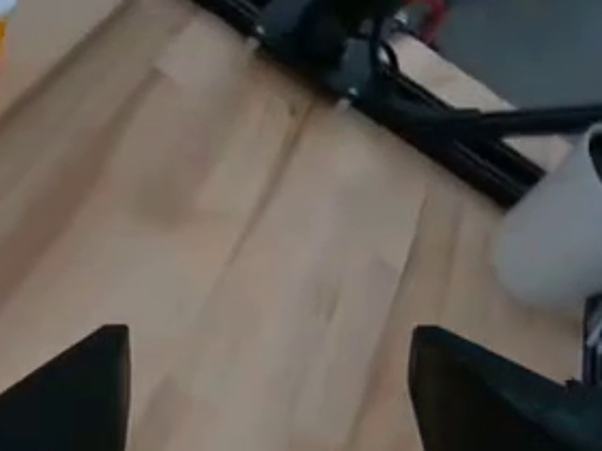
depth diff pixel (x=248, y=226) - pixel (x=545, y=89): -237.3 centimetres.
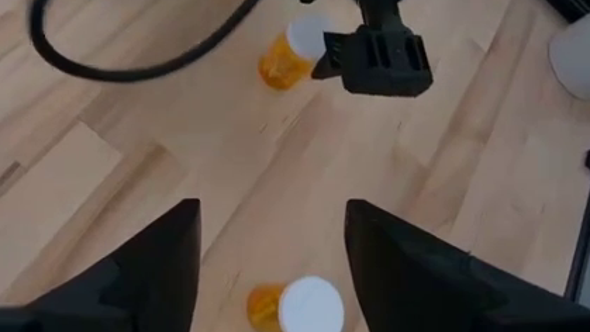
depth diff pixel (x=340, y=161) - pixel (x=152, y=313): 36.0 centimetres.
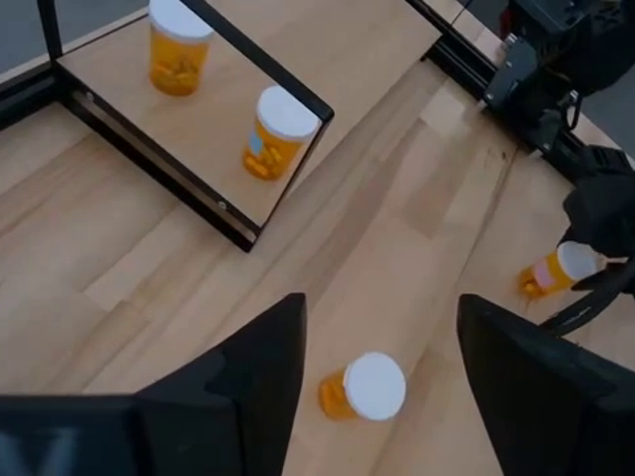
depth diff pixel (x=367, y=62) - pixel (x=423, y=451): 11.4 centimetres.
